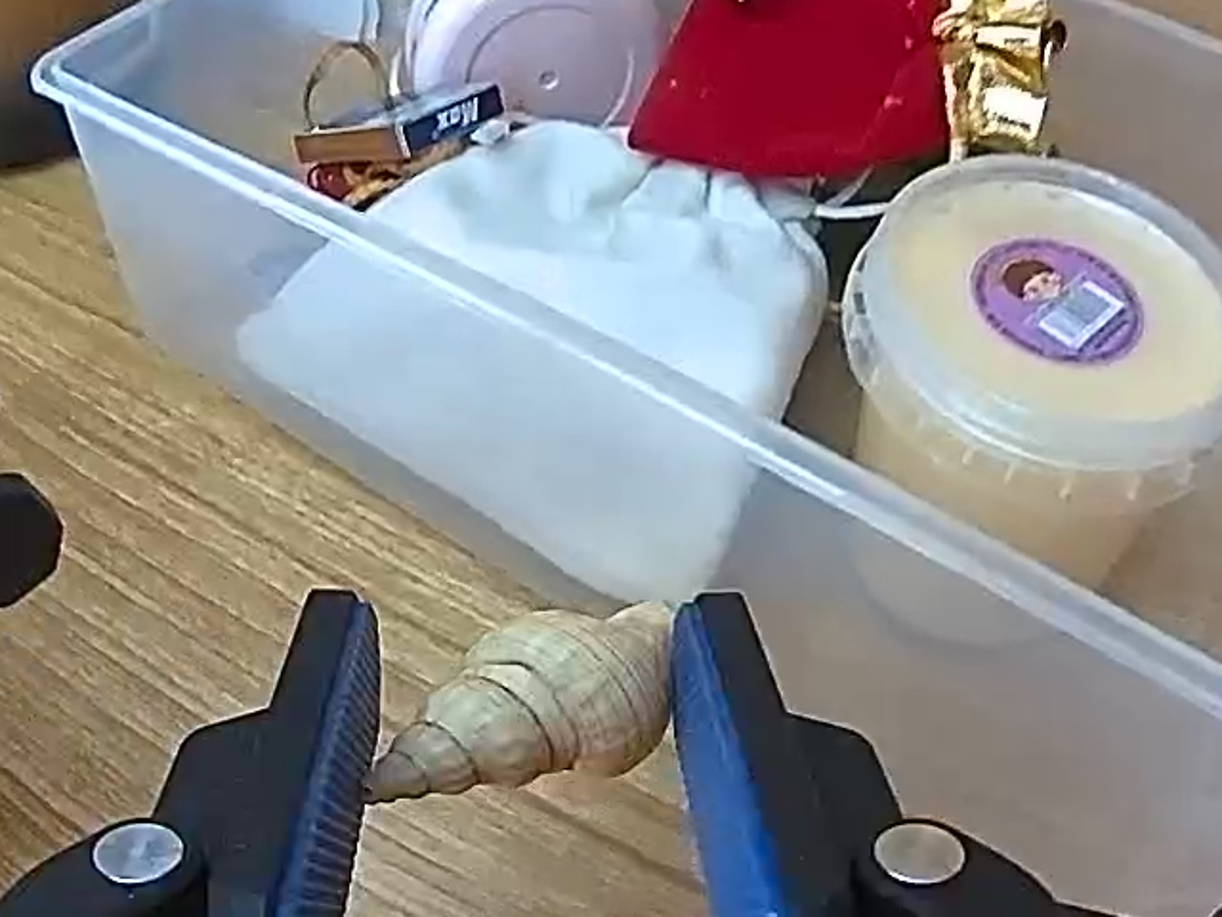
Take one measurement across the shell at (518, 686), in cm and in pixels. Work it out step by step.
Actual size ~ 1.7 cm
Endpoints: (510, 621), (530, 784)
Apparent size = sqrt((530 - 510)**2 + (784 - 621)**2) = 164 px
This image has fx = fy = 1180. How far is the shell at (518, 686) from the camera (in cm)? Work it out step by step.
Distance = focal length * actual size / apparent size = 1180 * 1.7 / 164 = 12.2 cm
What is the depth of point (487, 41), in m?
0.26
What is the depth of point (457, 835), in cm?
17.9
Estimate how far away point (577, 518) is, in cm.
18.0
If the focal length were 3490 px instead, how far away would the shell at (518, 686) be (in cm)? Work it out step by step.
Distance = focal length * actual size / apparent size = 3490 * 1.7 / 164 = 36.2 cm
